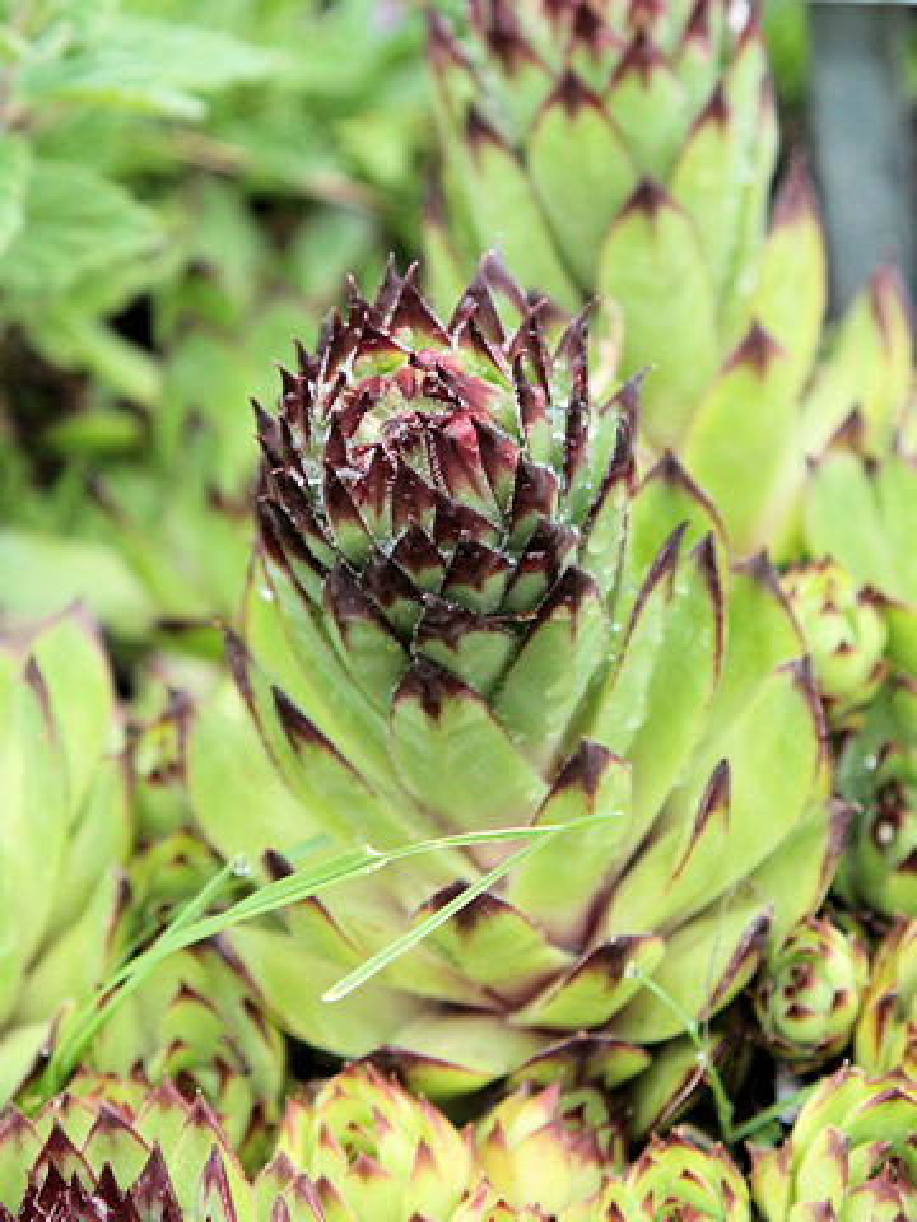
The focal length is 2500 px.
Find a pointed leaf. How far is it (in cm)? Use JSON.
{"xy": [663, 306], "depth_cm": 35.3}
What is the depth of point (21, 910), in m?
0.33
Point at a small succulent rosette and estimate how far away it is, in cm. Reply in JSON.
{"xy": [503, 709], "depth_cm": 29.3}
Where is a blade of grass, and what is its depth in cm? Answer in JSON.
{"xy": [266, 907], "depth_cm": 28.4}
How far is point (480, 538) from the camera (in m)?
0.28
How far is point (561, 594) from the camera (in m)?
0.28
